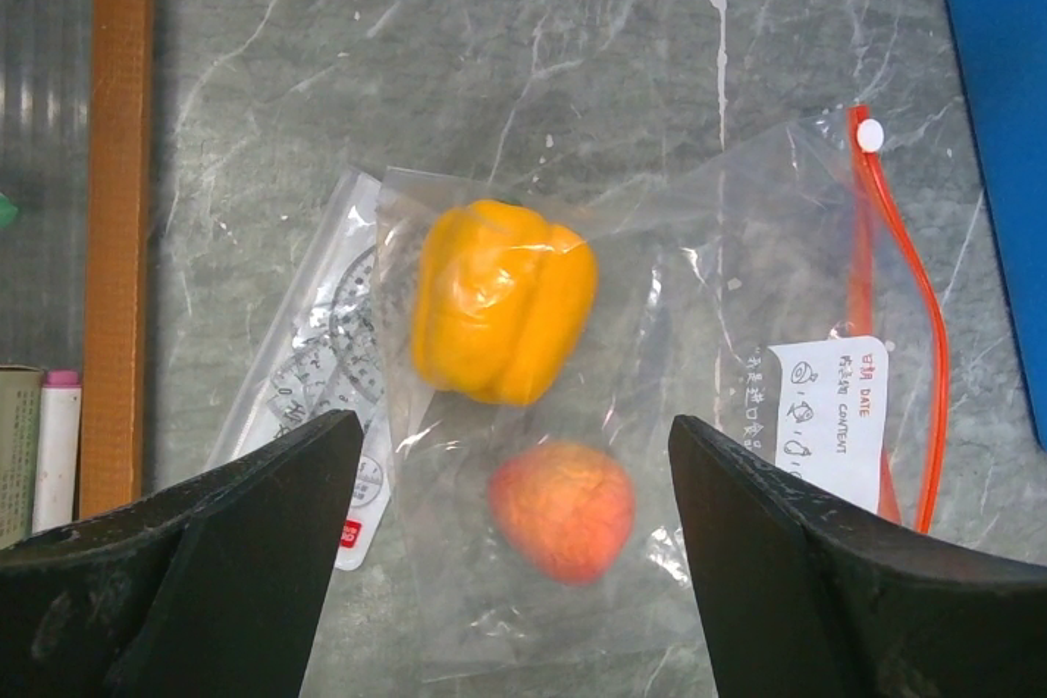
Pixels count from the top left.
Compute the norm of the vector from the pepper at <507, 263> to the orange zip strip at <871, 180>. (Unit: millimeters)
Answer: 193 mm.
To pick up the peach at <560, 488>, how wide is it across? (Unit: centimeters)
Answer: 6 cm.
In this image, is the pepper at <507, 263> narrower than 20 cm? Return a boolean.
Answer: True
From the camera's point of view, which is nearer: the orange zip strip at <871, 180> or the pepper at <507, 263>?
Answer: The pepper.
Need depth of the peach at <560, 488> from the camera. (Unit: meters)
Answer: 0.28 m.
